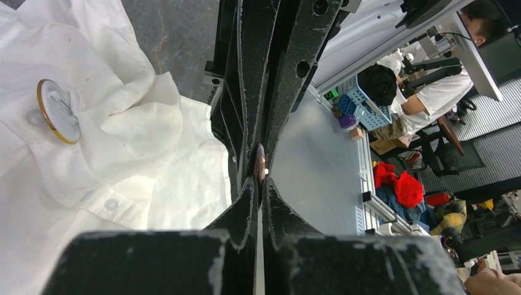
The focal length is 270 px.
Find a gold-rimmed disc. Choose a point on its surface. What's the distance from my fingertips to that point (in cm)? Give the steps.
Where the fingertips would meet: pixel (261, 181), depth ~ 14.9 cm
Gold-rimmed disc: pixel (58, 110), depth ~ 16.5 cm
Forward = object depth - fingertip depth = 16.5 - 14.9 = 1.6 cm
Right of the fingertips ~ -12.7 cm
Down from the fingertips ~ -4.2 cm
Straight-line distance = sqrt(forward**2 + right**2 + down**2) = sqrt(1.6**2 + (-12.7)**2 + (-4.2)**2) = 13.5 cm
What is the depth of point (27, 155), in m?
0.179
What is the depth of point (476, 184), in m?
3.817
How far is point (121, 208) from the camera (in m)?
0.288
